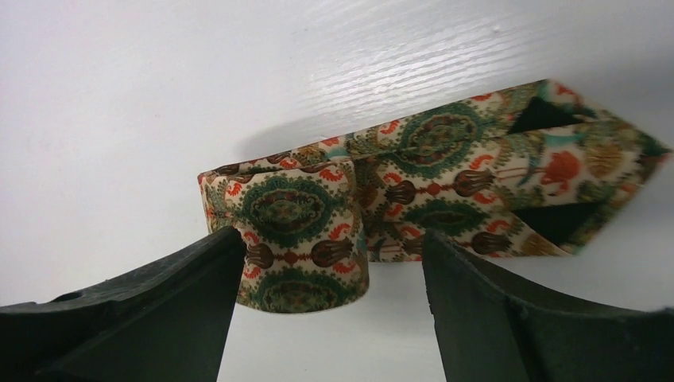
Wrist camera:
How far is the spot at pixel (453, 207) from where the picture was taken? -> 16 cm.
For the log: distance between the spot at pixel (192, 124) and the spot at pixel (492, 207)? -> 18 cm.
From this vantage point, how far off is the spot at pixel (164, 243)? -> 26 cm.
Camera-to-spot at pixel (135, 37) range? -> 22 cm.
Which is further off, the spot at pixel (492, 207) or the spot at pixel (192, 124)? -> The spot at pixel (192, 124).
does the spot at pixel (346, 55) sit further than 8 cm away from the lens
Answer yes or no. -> Yes.
